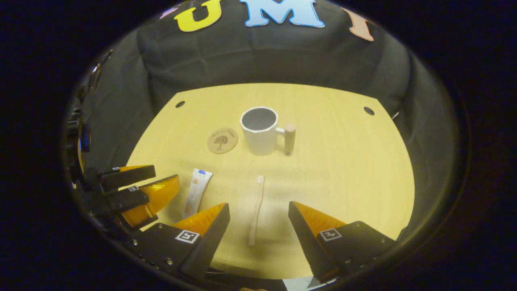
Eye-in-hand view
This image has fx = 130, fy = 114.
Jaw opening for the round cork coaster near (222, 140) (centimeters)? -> Close to 8.5cm.
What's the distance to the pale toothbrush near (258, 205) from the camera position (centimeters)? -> Close to 24.3cm.
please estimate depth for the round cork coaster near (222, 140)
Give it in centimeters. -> Roughly 33.7cm from the viewpoint.
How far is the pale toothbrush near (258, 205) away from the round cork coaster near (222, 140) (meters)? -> About 0.205m, straight-line.
